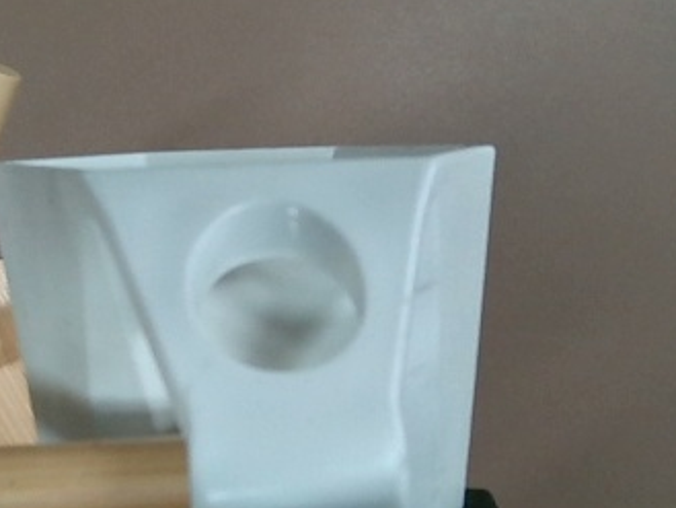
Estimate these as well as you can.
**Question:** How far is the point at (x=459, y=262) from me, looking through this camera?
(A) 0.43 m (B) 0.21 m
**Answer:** A

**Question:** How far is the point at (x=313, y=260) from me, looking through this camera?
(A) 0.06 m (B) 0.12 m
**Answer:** B

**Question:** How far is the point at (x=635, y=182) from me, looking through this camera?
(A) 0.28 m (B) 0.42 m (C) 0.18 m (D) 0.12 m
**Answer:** B

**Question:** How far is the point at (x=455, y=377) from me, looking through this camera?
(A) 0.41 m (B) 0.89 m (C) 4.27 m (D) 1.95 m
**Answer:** A

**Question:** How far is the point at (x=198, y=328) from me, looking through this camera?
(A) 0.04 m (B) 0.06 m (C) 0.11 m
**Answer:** C

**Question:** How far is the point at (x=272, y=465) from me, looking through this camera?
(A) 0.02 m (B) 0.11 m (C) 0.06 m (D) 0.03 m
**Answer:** B

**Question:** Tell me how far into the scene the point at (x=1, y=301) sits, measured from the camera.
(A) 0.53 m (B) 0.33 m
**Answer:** B

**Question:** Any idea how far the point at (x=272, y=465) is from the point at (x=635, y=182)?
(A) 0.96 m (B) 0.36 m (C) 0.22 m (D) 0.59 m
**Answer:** B

